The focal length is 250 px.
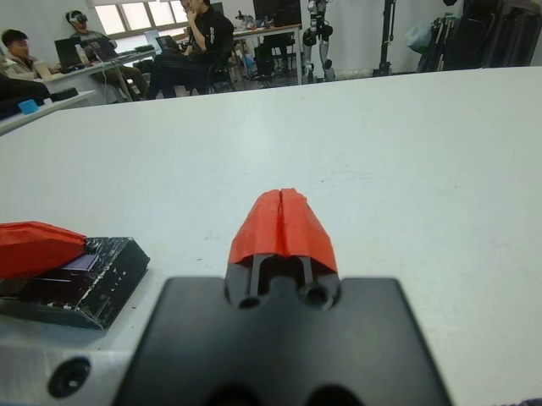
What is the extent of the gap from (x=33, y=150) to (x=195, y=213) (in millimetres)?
477

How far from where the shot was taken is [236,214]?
0.736 ft

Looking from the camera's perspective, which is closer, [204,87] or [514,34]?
[514,34]

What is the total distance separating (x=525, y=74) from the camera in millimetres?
446

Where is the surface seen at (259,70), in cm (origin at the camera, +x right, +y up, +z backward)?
(-25.7, 192.7, -327.3)

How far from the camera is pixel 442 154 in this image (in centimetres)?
25.6

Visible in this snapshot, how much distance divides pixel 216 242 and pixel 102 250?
2.93 inches

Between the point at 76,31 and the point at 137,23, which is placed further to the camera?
the point at 137,23

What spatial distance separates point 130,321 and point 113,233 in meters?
0.109

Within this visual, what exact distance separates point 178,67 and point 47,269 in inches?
102.84

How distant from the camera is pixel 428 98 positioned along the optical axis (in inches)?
15.77

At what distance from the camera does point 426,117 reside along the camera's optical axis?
34.1 centimetres

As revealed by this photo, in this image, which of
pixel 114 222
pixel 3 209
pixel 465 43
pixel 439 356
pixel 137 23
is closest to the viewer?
pixel 439 356

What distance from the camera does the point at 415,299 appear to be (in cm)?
13.8

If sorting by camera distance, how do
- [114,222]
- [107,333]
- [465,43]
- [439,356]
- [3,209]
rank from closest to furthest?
[439,356] < [107,333] < [114,222] < [3,209] < [465,43]

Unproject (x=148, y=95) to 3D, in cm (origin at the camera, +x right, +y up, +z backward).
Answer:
(-124.4, 118.0, -239.5)

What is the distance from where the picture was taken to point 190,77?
7.541ft

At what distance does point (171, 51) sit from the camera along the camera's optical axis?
233.9 centimetres

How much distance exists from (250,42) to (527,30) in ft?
8.985

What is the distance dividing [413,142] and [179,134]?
357 mm

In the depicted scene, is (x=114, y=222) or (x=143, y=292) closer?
(x=143, y=292)

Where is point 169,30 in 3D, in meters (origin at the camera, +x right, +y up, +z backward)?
(-1.349, 2.319, -3.080)

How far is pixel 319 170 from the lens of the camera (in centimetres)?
26.7
